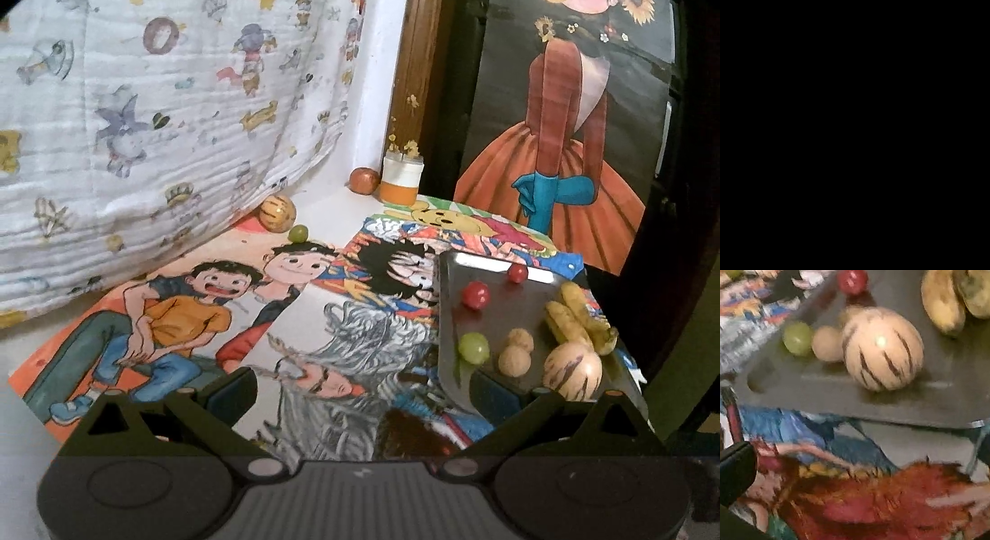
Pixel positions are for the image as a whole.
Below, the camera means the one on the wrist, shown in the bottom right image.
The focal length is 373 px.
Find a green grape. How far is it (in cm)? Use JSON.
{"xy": [798, 338], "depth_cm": 28.1}
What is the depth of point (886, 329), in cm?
20.9
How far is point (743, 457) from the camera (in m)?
0.11
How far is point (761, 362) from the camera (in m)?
0.28
